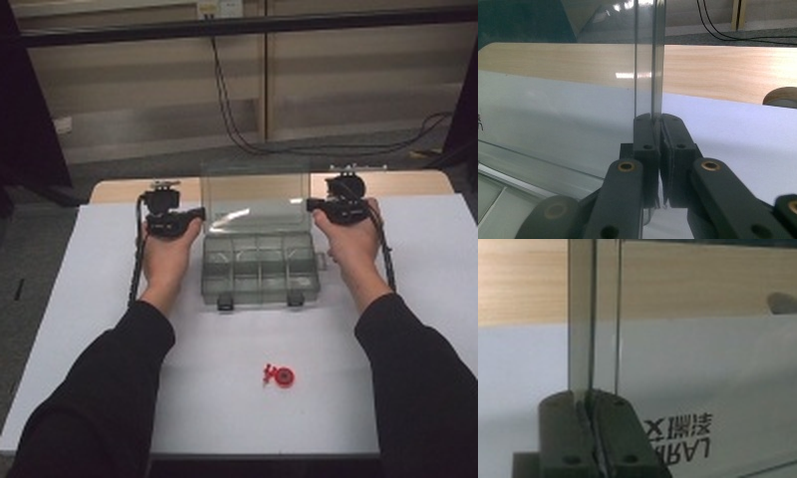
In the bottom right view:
The estimated depth of point (583, 452) from the camera is 84 mm.
Taking depth into account, point (583, 452) and point (573, 442) are 5 mm apart.
The distance separating point (550, 385) and point (570, 440) is roughly 104 mm.
For point (570, 440) versus point (548, 356), the deeper object is point (548, 356).
In camera coordinates, point (550, 385) has a depth of 189 mm.
Point (749, 475) is at a depth of 181 mm.
Measured from the camera, the closer of point (573, 442) and point (530, 244) is point (573, 442).
